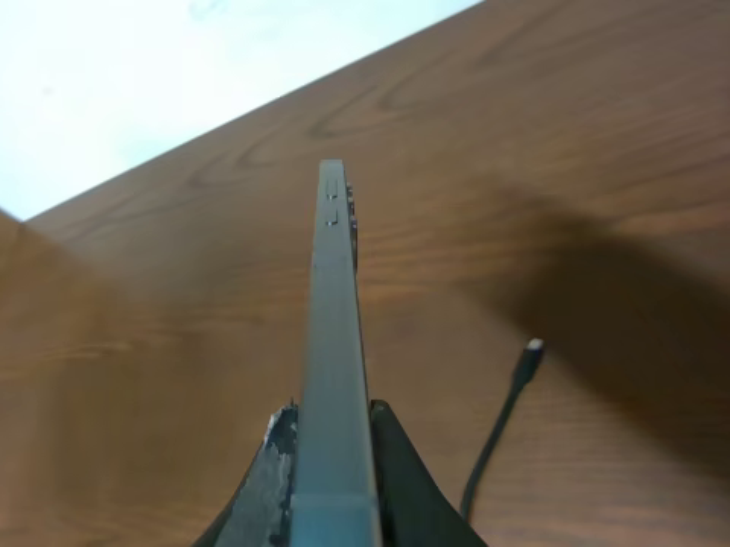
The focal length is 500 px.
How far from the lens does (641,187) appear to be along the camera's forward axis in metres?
0.340

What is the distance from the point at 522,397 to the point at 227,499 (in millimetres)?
233

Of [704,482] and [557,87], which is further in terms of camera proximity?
[557,87]

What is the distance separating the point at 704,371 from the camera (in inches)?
10.66

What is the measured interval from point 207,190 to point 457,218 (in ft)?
1.184

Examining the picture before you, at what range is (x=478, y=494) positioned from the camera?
291 millimetres

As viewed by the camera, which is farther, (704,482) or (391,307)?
(391,307)

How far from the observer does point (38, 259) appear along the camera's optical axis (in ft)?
2.613

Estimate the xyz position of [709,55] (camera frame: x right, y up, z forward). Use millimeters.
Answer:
(243, 155, 368)

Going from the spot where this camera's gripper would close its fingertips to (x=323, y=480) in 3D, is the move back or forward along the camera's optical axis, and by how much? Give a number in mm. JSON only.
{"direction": "back", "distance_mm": 27}

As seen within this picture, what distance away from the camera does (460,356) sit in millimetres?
341

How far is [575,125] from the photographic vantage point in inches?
15.49

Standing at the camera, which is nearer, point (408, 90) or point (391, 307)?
point (391, 307)

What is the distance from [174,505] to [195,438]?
2.14 inches

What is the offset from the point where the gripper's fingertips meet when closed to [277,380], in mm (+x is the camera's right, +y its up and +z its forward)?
(-65, -55, 314)

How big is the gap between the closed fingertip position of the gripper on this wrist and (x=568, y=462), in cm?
22.9

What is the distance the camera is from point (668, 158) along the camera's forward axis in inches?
13.44

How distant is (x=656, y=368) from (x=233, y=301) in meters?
0.356

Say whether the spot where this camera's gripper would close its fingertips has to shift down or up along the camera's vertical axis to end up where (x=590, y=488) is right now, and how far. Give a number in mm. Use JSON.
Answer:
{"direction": "down", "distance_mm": 78}

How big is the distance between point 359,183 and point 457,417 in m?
0.252

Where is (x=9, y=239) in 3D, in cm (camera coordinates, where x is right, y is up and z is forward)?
(-68.9, 6.6, 89.6)

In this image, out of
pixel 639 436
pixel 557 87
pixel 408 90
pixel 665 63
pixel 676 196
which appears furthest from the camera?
pixel 408 90

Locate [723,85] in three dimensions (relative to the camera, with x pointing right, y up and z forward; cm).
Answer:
(24.0, 12.7, 35.0)

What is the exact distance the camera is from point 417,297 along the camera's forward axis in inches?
15.06

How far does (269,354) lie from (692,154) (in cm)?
34.2

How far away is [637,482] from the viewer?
0.260 meters

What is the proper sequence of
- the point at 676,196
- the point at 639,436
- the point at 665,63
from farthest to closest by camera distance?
1. the point at 665,63
2. the point at 676,196
3. the point at 639,436
